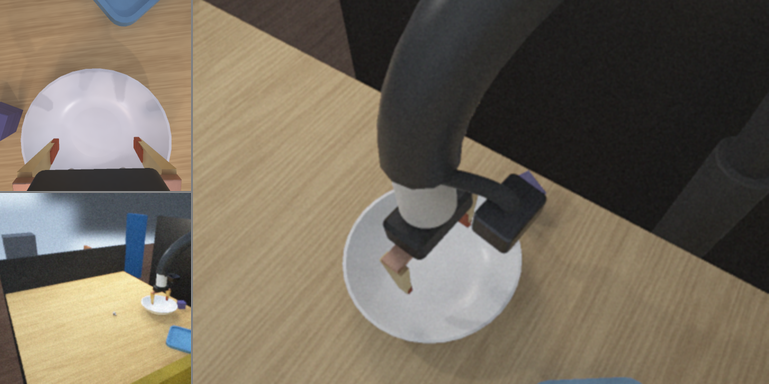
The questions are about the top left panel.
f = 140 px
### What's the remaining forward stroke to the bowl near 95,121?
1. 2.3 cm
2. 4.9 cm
2

